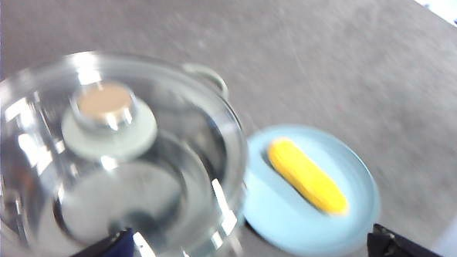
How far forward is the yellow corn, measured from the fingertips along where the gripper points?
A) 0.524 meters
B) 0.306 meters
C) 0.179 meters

B

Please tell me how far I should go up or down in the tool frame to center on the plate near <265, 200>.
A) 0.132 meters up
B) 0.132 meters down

B

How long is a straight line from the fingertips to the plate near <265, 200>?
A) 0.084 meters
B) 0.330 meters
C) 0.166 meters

B

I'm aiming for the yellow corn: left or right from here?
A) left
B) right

B

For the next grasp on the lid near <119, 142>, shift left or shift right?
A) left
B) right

A

